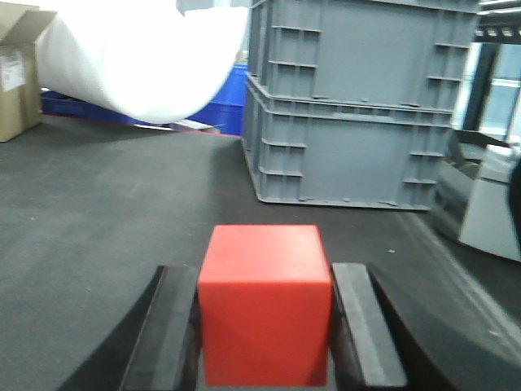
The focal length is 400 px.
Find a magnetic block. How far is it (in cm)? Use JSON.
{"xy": [264, 305], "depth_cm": 9.9}
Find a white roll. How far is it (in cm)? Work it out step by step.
Position in the image: (137, 64)
Endpoints: (36, 55), (232, 68)
Apparent size = sqrt((232 - 36)^2 + (68 - 55)^2) = 196 px
Actual size ≈ 62.6 cm
Depth = focal length * actual size / apparent size = 400 * 62.6 / 196 = 127.8 cm
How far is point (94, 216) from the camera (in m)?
0.745
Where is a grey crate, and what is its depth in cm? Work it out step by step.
Position in the image: (361, 109)
Endpoints: (331, 204), (350, 105)
Apparent size = sqrt((350 - 331)^2 + (204 - 105)^2) = 101 px
Actual size ≈ 21.7 cm
Depth = focal length * actual size / apparent size = 400 * 21.7 / 101 = 85.9 cm
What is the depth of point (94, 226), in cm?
71.2
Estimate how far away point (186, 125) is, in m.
1.559
